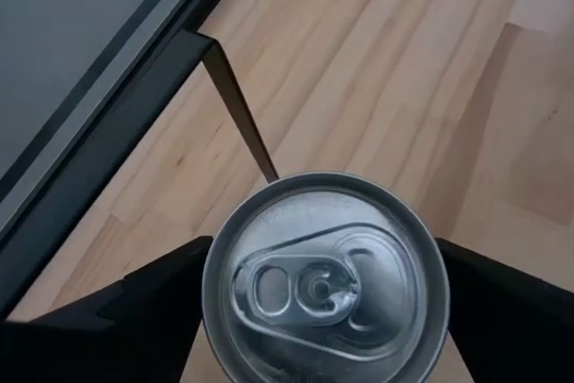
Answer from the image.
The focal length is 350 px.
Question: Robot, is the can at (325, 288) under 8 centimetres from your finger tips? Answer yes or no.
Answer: yes

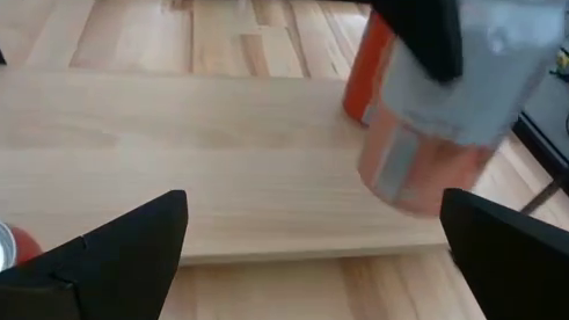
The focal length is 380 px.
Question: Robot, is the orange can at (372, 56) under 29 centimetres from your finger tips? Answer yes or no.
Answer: yes

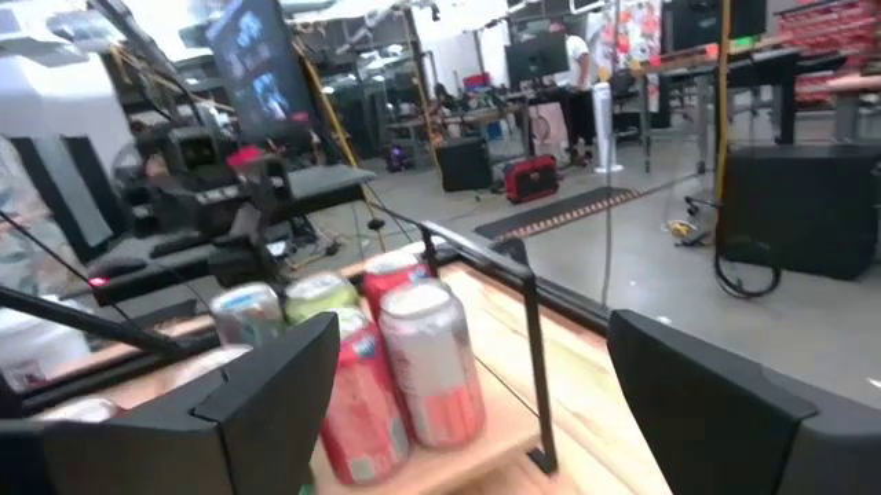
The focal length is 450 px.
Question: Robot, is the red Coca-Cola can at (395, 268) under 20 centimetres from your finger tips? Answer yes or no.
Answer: no

